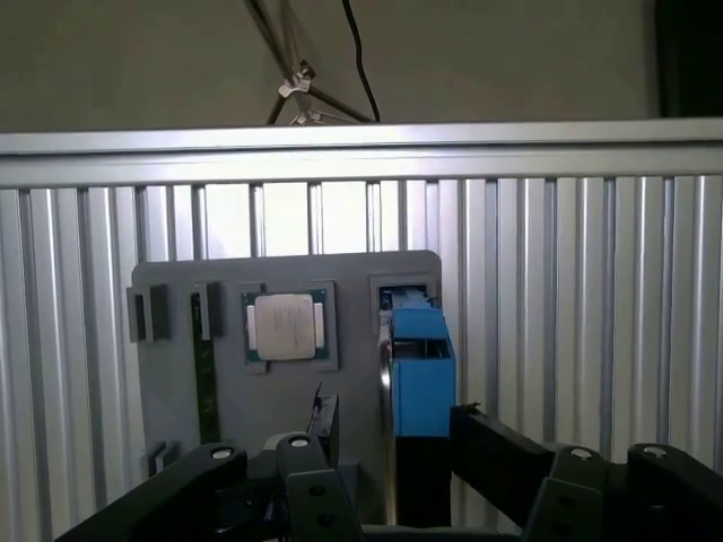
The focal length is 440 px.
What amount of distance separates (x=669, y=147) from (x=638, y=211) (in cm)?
4.8

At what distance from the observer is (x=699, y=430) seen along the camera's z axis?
1.001ft

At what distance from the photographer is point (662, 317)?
30.2 centimetres

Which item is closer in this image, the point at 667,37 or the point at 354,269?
the point at 354,269

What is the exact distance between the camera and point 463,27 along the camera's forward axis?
1.04 meters

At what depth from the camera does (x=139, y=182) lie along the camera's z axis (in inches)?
11.73

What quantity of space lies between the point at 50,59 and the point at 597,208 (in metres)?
1.29

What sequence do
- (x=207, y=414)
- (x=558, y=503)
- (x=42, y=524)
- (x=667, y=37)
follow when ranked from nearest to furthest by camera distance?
(x=558, y=503) < (x=207, y=414) < (x=42, y=524) < (x=667, y=37)

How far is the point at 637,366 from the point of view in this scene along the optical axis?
11.94 inches

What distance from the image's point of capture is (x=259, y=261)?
29.4 cm

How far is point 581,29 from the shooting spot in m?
1.05

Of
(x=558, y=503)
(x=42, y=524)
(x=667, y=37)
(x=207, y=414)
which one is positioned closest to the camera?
(x=558, y=503)

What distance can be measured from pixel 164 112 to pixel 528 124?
101.4cm

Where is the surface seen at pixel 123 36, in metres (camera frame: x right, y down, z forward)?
(-0.580, -0.573, 1.058)

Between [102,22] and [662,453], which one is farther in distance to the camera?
[102,22]

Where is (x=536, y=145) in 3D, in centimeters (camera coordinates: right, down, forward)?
(11.7, -8.7, 29.8)

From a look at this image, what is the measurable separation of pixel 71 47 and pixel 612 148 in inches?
49.42

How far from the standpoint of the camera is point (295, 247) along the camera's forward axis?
299 millimetres

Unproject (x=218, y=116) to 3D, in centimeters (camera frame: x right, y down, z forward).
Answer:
(-35.0, -37.8, 106.1)

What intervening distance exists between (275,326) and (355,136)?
13.6 cm

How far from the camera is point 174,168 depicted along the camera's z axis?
298 millimetres

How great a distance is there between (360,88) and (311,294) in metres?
0.89

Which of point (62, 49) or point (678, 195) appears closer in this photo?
point (678, 195)
